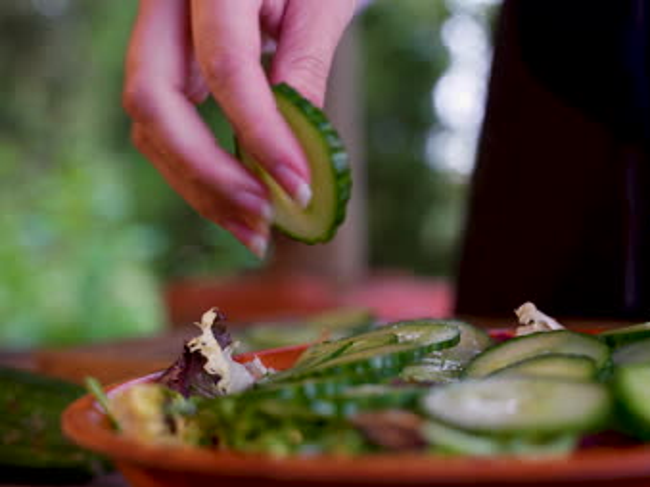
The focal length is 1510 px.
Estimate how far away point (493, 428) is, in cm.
39.2
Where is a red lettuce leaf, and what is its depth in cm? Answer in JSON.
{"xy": [194, 367], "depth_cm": 50.7}
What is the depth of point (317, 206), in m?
0.526
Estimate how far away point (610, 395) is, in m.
0.409
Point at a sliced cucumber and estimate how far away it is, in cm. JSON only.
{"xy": [520, 405], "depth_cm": 40.3}
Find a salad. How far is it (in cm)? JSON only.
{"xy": [491, 390], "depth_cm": 41.6}
